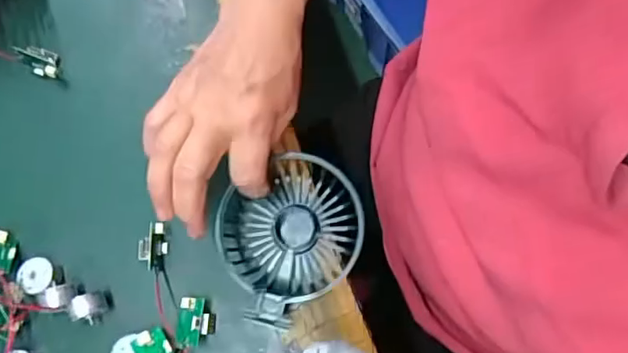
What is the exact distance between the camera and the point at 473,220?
0.33 meters

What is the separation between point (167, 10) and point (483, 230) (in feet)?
0.89

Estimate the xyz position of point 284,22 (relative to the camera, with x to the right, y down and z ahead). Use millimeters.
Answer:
(-17, -91, 322)

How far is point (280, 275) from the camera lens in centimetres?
35.3

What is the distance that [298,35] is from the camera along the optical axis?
32.3cm

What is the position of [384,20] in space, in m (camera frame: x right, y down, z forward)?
(0.135, -0.297, 1.026)

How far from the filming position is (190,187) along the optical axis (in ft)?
0.98

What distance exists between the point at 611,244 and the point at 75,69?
36.1 cm

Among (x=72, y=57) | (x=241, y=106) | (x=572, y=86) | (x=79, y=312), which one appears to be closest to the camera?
(x=572, y=86)

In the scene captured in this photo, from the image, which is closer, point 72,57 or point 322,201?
point 322,201

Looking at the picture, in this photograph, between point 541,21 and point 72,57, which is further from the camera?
point 72,57

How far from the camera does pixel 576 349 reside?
0.918 ft

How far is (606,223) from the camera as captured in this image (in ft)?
0.80

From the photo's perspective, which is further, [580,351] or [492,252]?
[492,252]

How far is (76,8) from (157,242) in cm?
18.8

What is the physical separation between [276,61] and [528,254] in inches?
6.85

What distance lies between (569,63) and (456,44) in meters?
0.07

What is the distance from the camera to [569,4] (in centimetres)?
24.3

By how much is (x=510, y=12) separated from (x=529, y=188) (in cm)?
9.1

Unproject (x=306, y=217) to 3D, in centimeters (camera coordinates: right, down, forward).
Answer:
(-0.5, 2.6, 35.9)

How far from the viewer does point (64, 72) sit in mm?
400

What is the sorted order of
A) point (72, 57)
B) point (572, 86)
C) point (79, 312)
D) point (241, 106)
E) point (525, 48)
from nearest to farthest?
point (572, 86) → point (525, 48) → point (241, 106) → point (79, 312) → point (72, 57)

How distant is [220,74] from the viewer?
31.0cm
